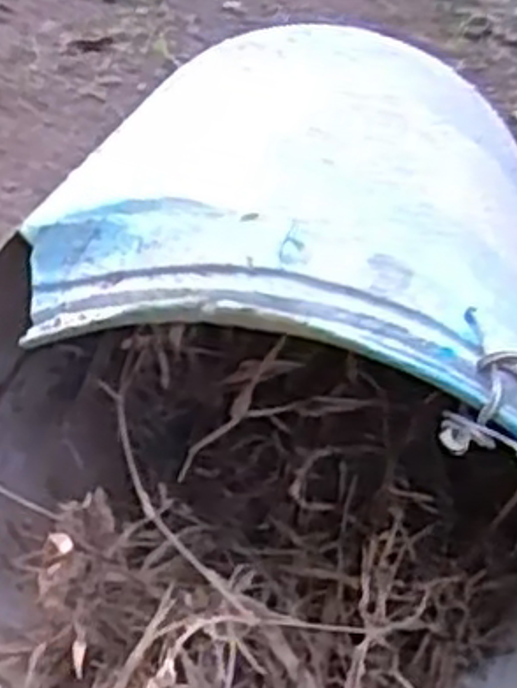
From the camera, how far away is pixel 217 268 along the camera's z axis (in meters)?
0.392

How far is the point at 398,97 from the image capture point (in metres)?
0.546

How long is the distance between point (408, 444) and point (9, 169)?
0.537 metres

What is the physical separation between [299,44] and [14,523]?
283mm

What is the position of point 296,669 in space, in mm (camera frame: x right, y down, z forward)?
(18, 151, 512)

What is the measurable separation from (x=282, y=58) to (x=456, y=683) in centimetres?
32.4

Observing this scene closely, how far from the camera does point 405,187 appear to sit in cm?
47.6

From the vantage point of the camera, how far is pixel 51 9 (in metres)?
1.155

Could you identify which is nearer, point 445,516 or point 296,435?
point 445,516

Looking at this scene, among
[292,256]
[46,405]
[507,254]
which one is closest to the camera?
[292,256]

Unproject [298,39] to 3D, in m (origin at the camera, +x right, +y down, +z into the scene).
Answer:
(0.021, -0.159, 0.592)

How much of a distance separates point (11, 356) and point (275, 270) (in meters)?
0.204

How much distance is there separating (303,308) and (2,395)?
227 millimetres

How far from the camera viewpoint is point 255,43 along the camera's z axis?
60.5cm

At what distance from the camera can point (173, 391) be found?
2.096ft

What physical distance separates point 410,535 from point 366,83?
221 millimetres

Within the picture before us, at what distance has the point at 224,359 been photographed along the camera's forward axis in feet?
1.967

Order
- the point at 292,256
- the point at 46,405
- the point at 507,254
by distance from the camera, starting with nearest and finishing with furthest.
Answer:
1. the point at 292,256
2. the point at 507,254
3. the point at 46,405

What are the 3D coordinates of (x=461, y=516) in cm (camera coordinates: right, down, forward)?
(9.7, 8.2, 52.8)

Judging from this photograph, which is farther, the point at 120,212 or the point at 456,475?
the point at 456,475

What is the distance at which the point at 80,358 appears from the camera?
0.625 m

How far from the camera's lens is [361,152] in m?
0.489

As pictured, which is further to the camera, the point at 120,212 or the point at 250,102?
the point at 250,102
